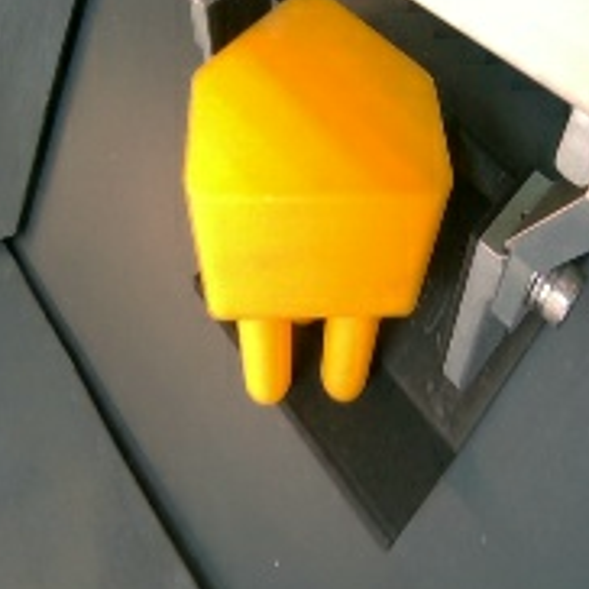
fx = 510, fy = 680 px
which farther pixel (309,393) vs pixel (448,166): Pixel (309,393).
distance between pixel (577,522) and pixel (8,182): 14.3 in.
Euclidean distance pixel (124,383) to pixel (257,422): 4.1 in.
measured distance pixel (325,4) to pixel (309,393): 4.3 in.
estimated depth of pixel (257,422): 10.2 in.
